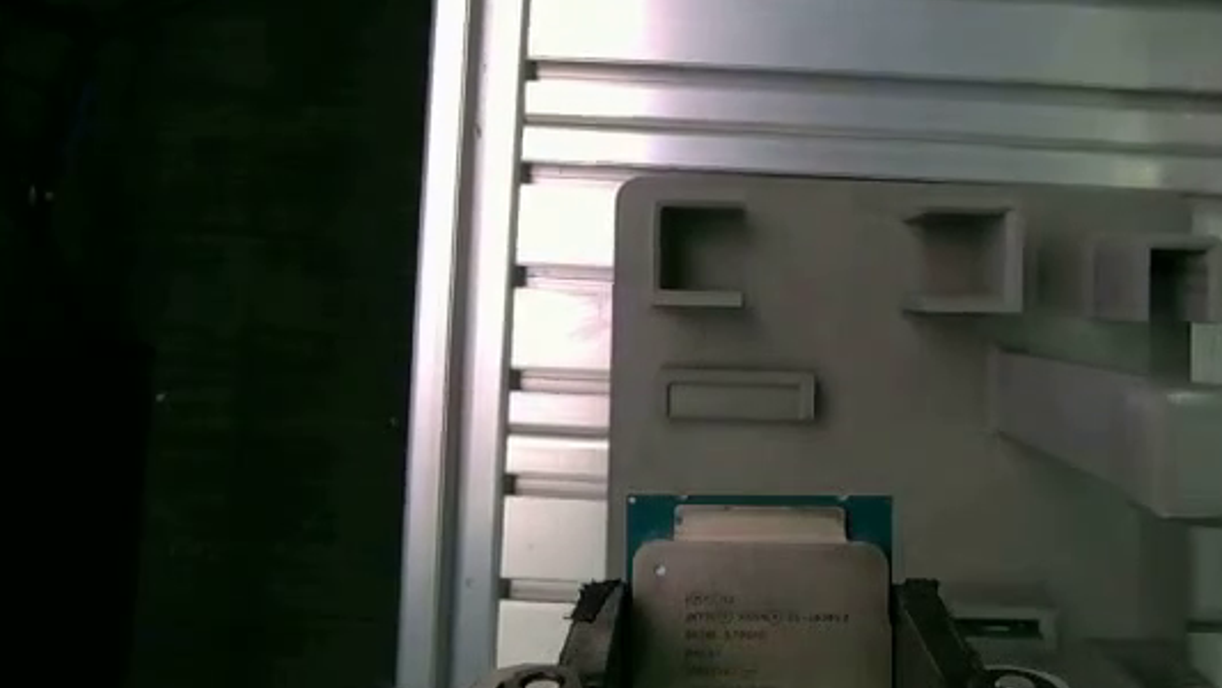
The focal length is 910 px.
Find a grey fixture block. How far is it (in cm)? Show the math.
Pixel: (1181, 448)
Edges: (1121, 491), (1140, 376)
Apparent size = √((1140 - 1121)² + (491 - 376)²) = 117 px
True size ≈ 2.8 cm
Distance = focal length · true size / apparent size = 910 · 2.8 / 117 = 21.8 cm
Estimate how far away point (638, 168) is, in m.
0.35
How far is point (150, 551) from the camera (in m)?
1.18
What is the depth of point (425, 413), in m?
0.35
